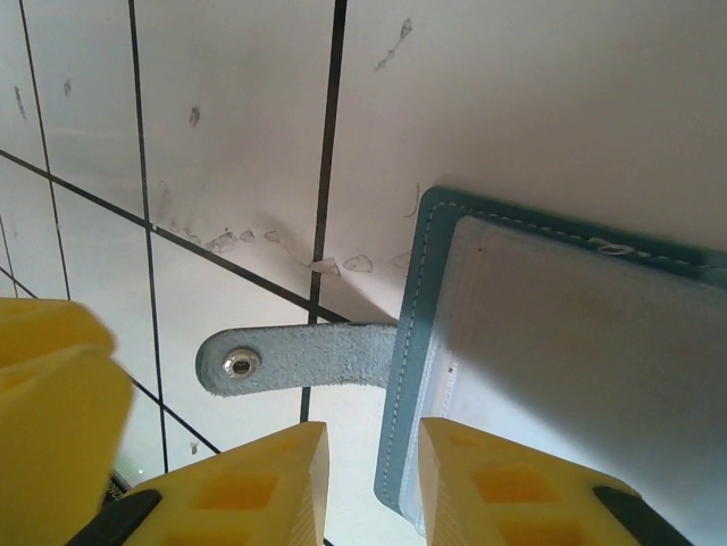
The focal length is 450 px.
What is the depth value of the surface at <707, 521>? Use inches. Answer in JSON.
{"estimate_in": 3.3}
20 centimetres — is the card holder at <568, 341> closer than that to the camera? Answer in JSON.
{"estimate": true}
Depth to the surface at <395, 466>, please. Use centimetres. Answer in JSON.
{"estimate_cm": 13.7}
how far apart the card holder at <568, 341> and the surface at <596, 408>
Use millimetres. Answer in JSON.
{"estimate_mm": 15}
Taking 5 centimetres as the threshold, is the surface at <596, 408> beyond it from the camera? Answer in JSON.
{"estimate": true}
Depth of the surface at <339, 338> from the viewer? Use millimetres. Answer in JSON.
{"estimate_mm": 127}
